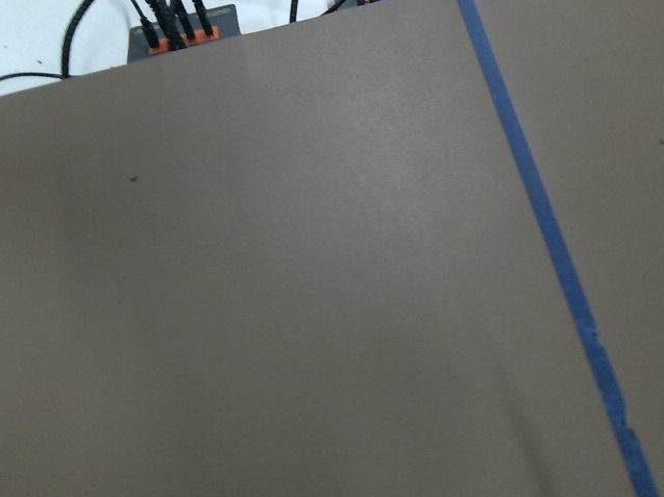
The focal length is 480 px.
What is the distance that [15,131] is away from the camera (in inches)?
11.46

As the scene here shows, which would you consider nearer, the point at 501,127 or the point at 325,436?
the point at 325,436

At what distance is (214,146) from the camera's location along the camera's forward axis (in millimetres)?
282

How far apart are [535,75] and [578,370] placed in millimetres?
170

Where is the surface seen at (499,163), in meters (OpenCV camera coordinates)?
(0.094, -0.048, 0.270)

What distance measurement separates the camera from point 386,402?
236 millimetres

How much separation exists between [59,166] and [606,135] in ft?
1.034

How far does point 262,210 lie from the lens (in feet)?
0.880

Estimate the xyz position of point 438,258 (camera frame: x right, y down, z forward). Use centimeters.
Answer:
(5.7, 0.6, 25.6)

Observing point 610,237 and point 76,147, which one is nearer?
point 610,237

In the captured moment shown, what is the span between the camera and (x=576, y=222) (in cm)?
25.8

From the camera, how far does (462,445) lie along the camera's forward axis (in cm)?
22.9

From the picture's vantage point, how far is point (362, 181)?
0.889ft

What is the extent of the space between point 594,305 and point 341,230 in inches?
5.34

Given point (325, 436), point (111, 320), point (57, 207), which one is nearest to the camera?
point (325, 436)

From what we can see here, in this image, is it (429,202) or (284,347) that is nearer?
(284,347)

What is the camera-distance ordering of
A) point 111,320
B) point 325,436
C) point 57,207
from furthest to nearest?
point 57,207, point 111,320, point 325,436

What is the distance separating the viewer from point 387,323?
0.810ft

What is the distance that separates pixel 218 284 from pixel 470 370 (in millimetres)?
137

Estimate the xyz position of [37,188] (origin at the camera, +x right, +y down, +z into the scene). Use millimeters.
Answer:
(-171, -35, 279)

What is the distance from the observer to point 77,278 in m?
0.262

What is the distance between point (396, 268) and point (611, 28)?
0.202 meters

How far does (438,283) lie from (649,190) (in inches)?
5.05
